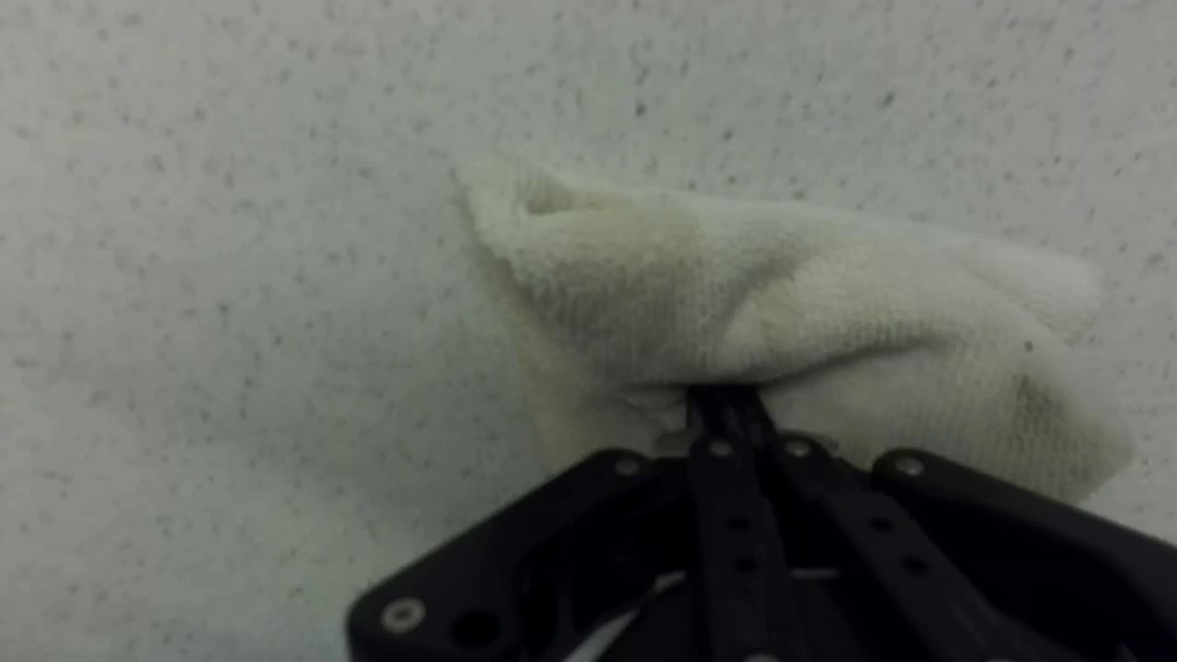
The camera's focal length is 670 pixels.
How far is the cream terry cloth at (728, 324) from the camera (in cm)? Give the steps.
Physical size ≈ 12.7 cm
Edges: (504, 311), (1066, 345)
Size in the image = sqrt((1066 - 504)^2 + (345 - 311)^2) = 563 px
Depth = focal length * physical size / size in the image = 670 * 12.7 / 563 = 15.1 cm
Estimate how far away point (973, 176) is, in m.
0.159
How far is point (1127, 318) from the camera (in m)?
0.177
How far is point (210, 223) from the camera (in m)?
0.149
